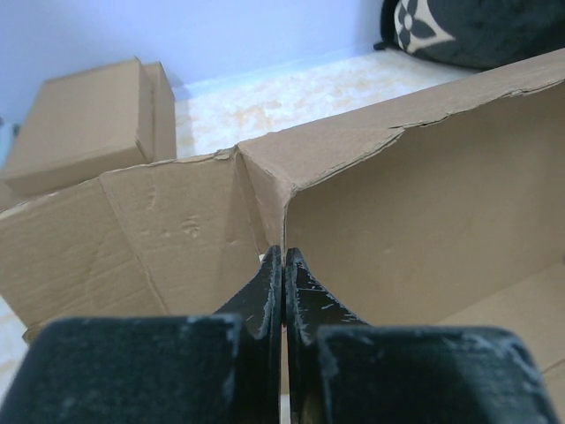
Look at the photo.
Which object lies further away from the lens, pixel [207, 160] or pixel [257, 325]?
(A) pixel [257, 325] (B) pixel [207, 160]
B
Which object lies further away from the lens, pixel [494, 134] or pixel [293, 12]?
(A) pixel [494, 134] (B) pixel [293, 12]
B
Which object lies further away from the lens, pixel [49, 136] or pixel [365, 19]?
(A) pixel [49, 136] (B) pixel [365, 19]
B
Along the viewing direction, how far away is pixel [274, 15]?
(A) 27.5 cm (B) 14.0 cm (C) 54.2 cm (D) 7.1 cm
C
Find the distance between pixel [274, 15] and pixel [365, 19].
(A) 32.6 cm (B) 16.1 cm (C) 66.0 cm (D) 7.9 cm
B
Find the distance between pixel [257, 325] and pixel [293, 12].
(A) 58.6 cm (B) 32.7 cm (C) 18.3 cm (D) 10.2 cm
A
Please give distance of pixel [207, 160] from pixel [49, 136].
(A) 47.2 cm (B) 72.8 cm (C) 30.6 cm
C
